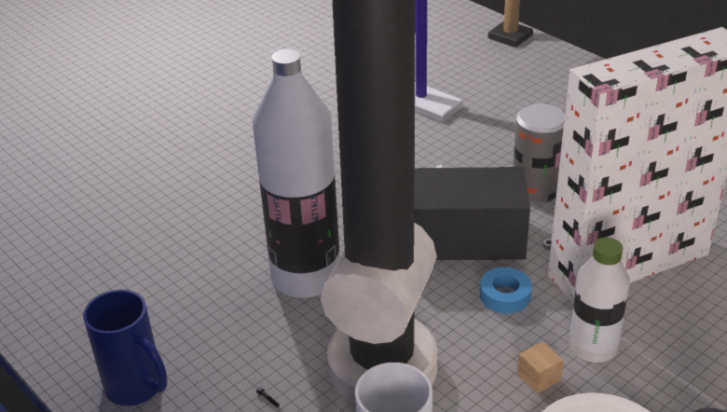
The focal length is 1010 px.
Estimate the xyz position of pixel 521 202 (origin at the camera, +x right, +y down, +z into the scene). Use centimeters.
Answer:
(19.2, -0.4, 123.2)

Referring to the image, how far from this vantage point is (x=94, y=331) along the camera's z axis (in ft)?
3.42

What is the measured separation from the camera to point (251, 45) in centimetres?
173.3

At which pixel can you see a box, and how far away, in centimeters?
(473, 212), 123.0 centimeters

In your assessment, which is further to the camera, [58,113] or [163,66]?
[163,66]

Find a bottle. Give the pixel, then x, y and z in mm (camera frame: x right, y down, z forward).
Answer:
(296,180), at (-74, -28, 1124)

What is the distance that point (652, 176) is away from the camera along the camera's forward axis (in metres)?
1.14

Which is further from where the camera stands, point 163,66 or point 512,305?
point 163,66

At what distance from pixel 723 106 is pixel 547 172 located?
26.8 centimetres

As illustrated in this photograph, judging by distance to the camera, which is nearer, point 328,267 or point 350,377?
point 350,377

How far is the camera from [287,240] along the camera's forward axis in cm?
118.1

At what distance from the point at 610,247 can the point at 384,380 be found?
276 mm

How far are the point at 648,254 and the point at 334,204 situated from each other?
0.38 metres

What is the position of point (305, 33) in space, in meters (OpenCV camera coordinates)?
(-0.101, -0.301, 1.760)

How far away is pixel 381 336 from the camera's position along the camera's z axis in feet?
3.38

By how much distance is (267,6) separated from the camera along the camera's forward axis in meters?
1.84

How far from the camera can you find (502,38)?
66.95 inches

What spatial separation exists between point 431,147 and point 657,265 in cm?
38.6

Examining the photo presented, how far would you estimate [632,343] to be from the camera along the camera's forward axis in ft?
3.80

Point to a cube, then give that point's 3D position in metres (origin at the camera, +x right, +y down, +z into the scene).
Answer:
(540,367), at (0.189, 0.174, 1.087)
